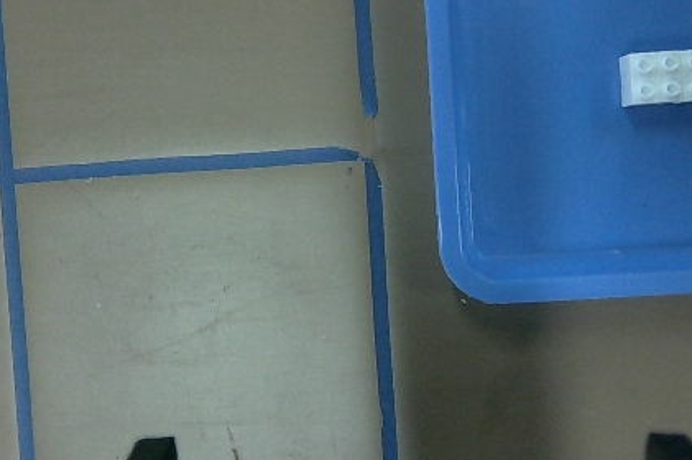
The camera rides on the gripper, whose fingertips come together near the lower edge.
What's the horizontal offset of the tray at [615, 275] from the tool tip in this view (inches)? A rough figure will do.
Right by 6 inches.
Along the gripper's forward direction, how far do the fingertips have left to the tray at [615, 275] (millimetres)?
307 millimetres.
